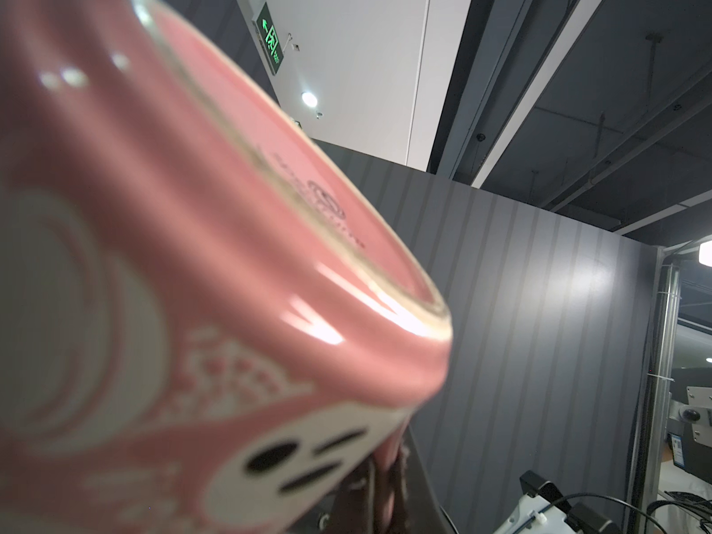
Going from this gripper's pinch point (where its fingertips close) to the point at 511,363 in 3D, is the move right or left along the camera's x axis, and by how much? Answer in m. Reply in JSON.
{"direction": "right", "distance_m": 0.359}

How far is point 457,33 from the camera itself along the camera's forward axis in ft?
5.269

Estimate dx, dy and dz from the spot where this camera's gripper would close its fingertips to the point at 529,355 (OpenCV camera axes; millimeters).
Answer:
(403, 145, 579)

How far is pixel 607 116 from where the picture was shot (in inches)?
94.27

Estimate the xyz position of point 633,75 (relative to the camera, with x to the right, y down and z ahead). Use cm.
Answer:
(204.9, -132.2, 202.5)

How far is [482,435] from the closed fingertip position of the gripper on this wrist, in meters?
0.690

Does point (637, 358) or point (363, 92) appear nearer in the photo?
point (637, 358)

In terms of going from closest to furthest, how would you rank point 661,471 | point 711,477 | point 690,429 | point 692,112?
point 711,477
point 690,429
point 661,471
point 692,112

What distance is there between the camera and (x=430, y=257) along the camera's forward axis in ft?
2.411

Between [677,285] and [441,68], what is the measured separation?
1.700 m

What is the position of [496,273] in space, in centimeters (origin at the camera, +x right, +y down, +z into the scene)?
(35.1, 1.4, 71.5)

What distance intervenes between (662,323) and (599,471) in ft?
1.152

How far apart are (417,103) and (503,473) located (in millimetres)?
2155

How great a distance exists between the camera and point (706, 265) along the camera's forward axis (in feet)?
1.868

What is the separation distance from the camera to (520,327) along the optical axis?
0.686 meters

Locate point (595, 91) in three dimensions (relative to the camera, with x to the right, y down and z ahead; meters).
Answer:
(1.941, -1.336, 2.257)

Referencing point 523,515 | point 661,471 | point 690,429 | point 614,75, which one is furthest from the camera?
point 614,75

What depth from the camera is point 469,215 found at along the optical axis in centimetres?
74.8

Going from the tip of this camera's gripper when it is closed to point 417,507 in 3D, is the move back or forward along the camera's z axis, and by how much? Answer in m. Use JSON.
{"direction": "back", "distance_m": 0.032}

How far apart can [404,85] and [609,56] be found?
1514mm

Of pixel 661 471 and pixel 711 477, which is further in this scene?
pixel 661 471

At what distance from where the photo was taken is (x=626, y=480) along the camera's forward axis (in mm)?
606

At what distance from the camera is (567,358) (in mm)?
664

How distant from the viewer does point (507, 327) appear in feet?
2.258

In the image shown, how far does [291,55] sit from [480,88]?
1467mm

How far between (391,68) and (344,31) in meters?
0.341

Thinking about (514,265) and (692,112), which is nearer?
(514,265)
